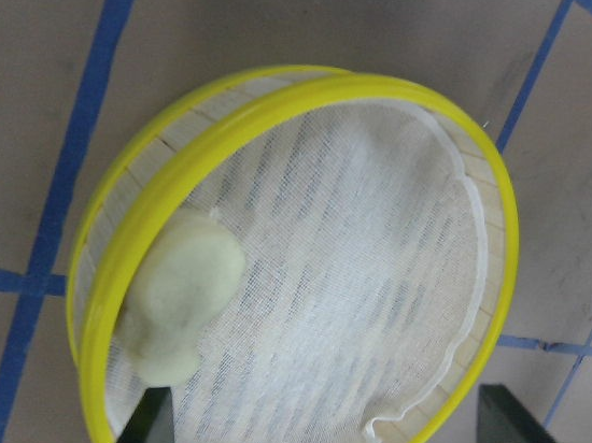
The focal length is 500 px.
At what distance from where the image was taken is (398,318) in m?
0.289

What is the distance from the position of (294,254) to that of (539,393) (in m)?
0.353

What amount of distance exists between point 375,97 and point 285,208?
62 mm

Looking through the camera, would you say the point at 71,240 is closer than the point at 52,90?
No

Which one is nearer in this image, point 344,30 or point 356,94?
point 356,94

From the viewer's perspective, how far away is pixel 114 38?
7.66 inches

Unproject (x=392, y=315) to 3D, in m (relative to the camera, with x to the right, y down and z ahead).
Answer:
(0.055, 0.054, 0.285)

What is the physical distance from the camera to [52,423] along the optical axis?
0.783 ft

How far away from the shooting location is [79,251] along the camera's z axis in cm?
20.7

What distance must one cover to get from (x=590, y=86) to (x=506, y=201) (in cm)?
15.9

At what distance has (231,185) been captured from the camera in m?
0.205

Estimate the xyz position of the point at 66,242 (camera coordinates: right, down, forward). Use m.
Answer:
(-0.099, 0.009, 0.213)

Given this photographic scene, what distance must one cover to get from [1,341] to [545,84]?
341 mm

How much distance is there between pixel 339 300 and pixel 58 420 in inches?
5.94

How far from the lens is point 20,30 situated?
179 millimetres

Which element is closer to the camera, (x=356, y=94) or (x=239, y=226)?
(x=356, y=94)

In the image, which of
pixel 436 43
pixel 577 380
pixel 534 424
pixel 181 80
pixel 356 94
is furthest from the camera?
pixel 577 380

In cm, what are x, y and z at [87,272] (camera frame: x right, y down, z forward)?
(-8.1, 2.0, 19.1)

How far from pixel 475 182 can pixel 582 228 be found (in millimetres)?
203

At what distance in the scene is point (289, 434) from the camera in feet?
0.913

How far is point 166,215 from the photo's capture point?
0.552 ft

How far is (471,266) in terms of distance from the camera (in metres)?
0.284

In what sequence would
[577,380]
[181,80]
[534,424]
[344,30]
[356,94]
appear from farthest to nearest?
[577,380], [344,30], [181,80], [356,94], [534,424]
